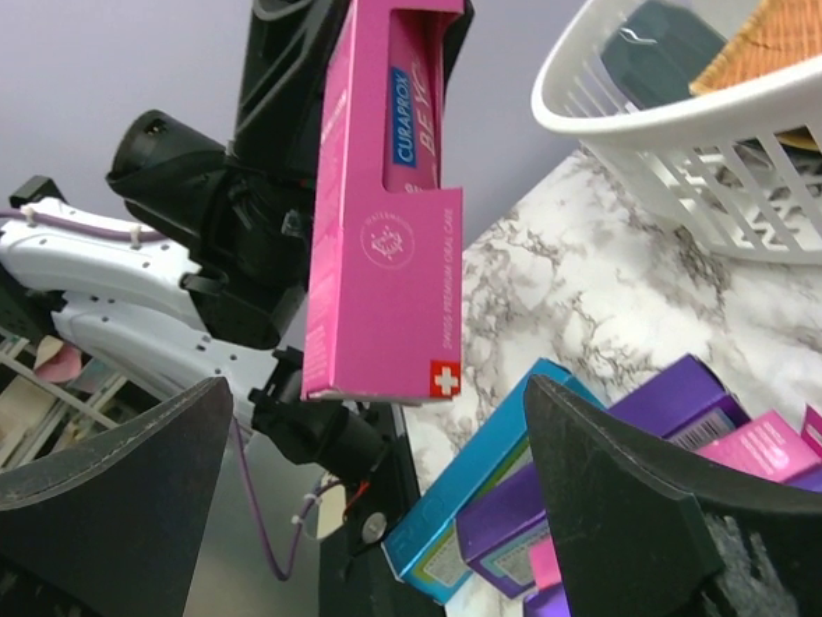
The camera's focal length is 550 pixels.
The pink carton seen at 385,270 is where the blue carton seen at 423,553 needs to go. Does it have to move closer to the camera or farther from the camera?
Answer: closer
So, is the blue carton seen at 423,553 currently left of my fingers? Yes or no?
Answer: no
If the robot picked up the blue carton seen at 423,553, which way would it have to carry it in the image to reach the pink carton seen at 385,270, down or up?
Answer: up
